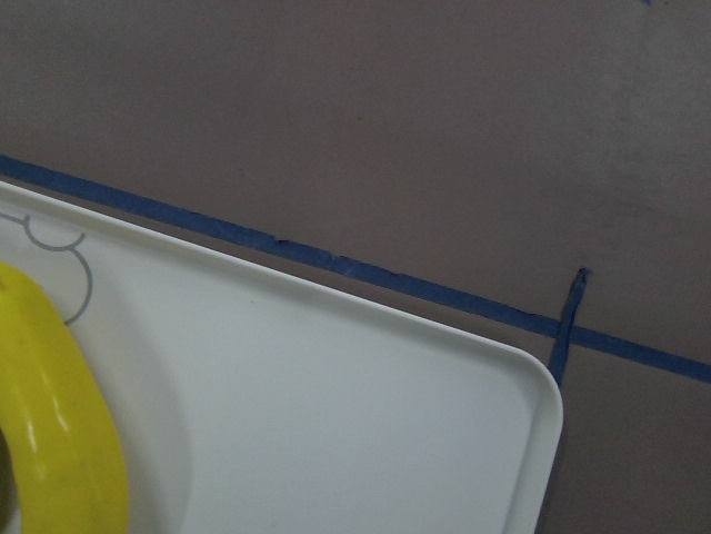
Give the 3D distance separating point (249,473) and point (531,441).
14.7 centimetres
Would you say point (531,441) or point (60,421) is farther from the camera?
point (531,441)
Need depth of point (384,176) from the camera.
28.5 centimetres
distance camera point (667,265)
29.5 centimetres
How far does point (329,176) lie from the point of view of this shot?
28.2 centimetres
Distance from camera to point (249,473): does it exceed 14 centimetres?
yes
